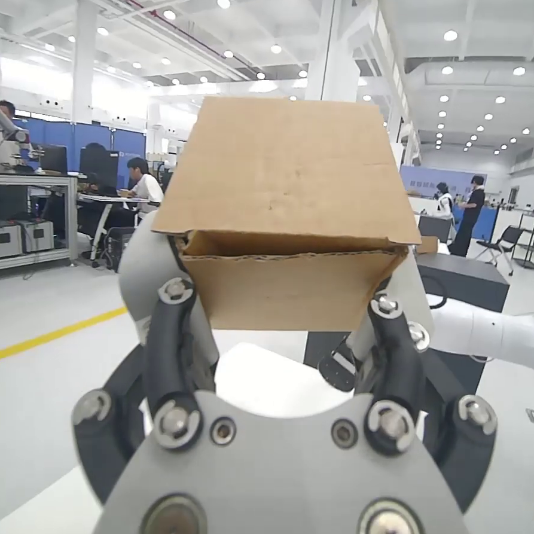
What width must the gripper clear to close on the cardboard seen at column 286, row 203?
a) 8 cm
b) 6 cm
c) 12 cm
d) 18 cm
a)
